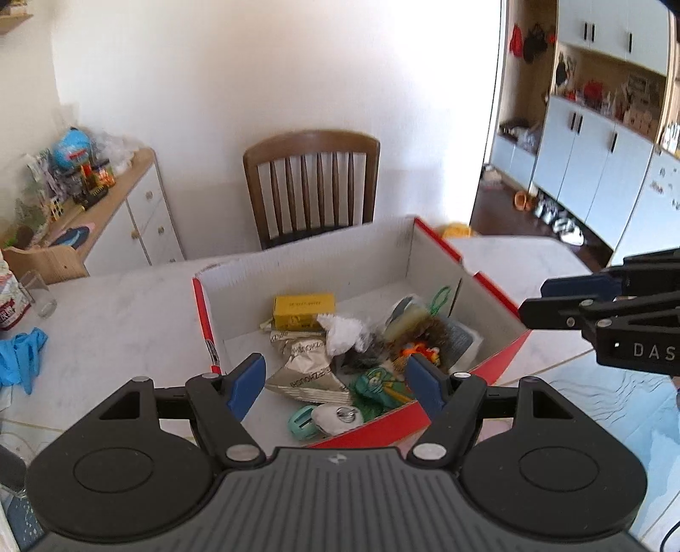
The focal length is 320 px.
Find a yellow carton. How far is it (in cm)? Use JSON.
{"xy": [296, 313], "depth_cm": 35.2}
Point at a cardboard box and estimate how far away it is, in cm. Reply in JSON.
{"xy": [369, 265], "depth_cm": 41.3}
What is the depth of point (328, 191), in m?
1.114
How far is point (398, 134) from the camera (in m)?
1.072
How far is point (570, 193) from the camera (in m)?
1.827
